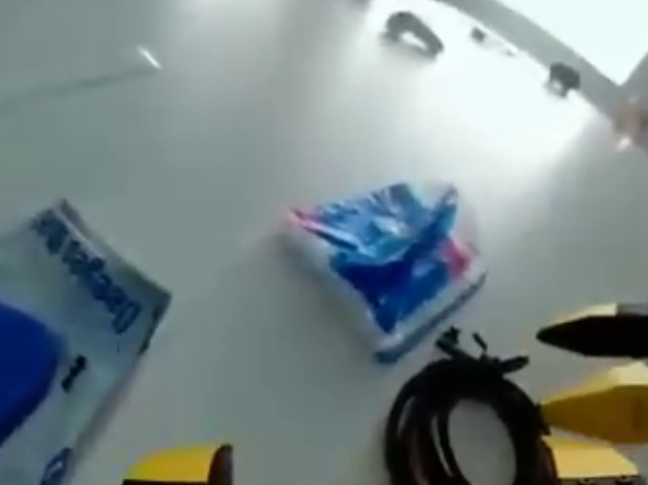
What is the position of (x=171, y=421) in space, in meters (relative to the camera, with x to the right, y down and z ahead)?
(-0.071, 0.079, 0.166)

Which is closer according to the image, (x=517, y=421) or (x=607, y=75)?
(x=517, y=421)

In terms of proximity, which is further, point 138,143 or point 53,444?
point 138,143

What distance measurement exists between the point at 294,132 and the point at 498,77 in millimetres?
717

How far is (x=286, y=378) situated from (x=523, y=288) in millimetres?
225

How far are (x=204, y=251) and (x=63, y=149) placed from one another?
14.3cm

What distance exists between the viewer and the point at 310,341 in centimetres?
22.2

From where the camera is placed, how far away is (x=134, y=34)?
0.414m

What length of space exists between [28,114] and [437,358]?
0.364 metres

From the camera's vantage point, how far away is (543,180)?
0.508 metres

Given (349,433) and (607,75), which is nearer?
(349,433)

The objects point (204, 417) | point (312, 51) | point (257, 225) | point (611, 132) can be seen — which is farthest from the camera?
point (611, 132)

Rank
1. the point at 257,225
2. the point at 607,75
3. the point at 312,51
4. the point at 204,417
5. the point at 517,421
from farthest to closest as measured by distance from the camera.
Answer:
the point at 607,75 > the point at 312,51 > the point at 257,225 > the point at 517,421 > the point at 204,417

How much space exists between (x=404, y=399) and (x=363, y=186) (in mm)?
187

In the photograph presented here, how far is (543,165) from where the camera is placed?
21.81 inches

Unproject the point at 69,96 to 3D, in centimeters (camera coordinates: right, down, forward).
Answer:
(-22.5, -12.9, 29.9)

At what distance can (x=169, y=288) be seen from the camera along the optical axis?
214 mm

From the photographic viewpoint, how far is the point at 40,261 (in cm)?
18.3

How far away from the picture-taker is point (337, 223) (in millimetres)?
279

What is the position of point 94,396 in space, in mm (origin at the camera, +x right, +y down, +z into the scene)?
(-103, 65, 154)

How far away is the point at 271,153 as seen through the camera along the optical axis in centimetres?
32.9

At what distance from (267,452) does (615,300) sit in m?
0.400

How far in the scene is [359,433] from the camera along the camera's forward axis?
0.191 meters
